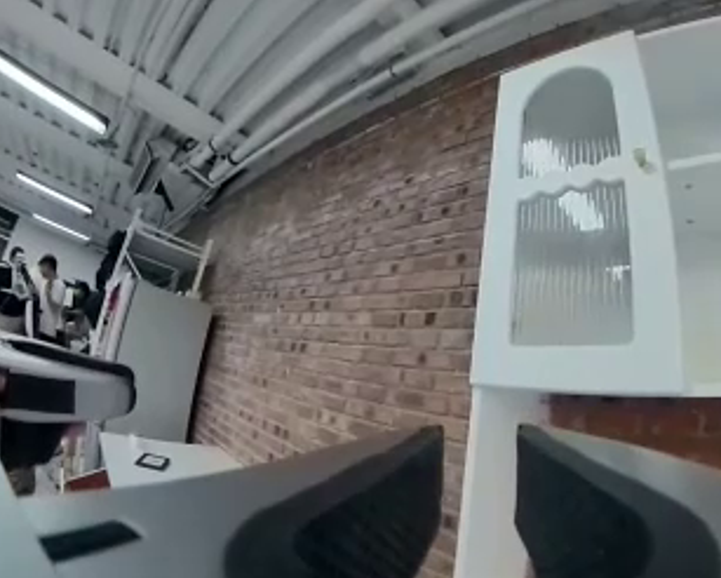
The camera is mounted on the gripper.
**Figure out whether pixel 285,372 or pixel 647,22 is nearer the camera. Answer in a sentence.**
Between pixel 647,22 and pixel 285,372, the one more in the foreground is pixel 647,22.

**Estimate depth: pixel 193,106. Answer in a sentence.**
Relative to the camera, pixel 193,106 sits at a depth of 266.9 cm.

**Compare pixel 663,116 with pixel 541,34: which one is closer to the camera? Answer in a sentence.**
Between pixel 541,34 and pixel 663,116, the nearer to the camera turns out to be pixel 663,116.

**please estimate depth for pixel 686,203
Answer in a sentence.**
In this image, the depth of pixel 686,203 is roughly 40.4 cm.

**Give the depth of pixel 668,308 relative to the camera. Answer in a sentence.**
The camera is separated from pixel 668,308 by 31.5 cm.

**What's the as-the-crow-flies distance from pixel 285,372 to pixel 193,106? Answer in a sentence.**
Between pixel 285,372 and pixel 193,106, the distance is 232.1 cm.

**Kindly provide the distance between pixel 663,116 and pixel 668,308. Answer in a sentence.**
The 3D distance between pixel 663,116 and pixel 668,308 comes to 56.3 cm.

